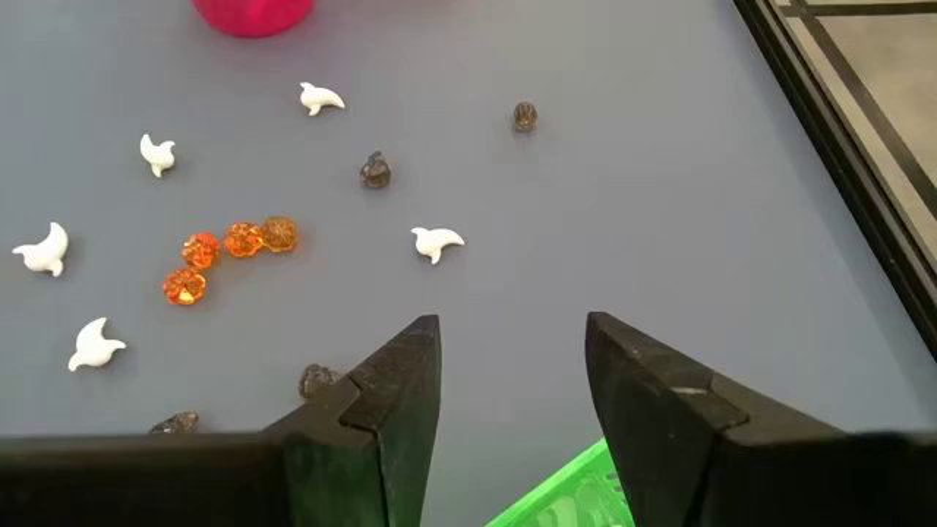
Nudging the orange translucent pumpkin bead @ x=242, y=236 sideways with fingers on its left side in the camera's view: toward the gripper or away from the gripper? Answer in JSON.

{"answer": "toward the gripper"}

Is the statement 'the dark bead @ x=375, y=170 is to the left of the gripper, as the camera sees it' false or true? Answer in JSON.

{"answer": "true"}

